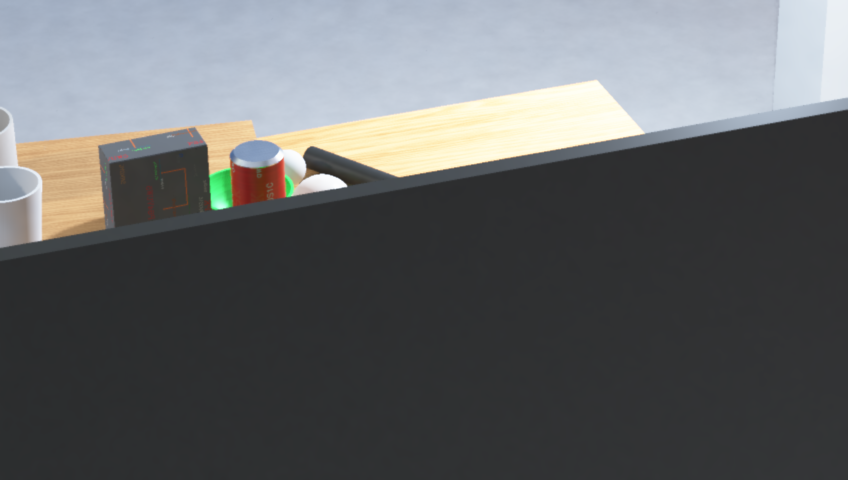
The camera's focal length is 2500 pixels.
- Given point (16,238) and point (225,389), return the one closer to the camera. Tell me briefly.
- Of point (16,238) and point (225,389), the lower depth value goes to point (225,389).
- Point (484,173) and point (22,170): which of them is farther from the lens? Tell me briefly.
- When point (484,173) and point (22,170) are compared by camera distance, the farther is point (22,170).
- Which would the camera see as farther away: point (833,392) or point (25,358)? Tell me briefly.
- Of point (833,392) and point (25,358), the one sitting further away is point (833,392).
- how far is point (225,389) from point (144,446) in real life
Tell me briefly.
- Point (144,446) and point (225,389) are 0.08m apart.
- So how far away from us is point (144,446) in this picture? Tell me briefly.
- In this image, the depth of point (144,446) is roughly 2.05m.
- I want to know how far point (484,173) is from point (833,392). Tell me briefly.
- The direct distance between point (484,173) and point (833,392) works out to 0.44m.
